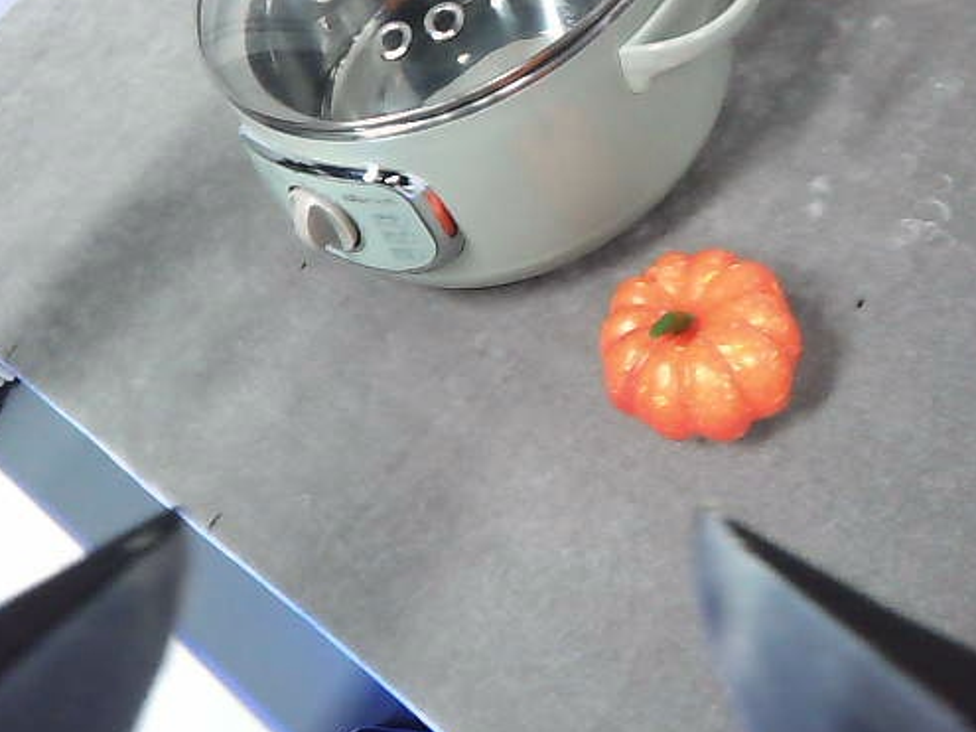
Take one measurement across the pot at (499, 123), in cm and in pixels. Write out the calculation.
True size ≈ 23.7 cm
Edges: (221, 86), (724, 86)
Size in pixels = 724 - 221 = 503 px
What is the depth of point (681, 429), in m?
0.365
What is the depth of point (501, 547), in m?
0.402
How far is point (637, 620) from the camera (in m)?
0.366
